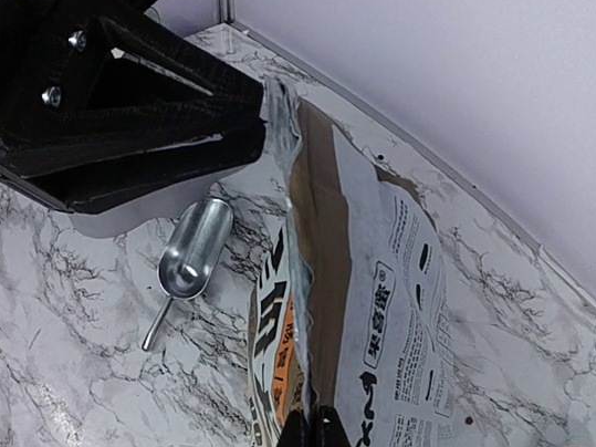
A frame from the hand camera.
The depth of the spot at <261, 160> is 53.1 centimetres.
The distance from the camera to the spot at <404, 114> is 59.3 centimetres.
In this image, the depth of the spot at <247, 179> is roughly 51.1 centimetres.
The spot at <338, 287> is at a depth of 12.6 centimetres.
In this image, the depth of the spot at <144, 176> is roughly 13.1 centimetres.
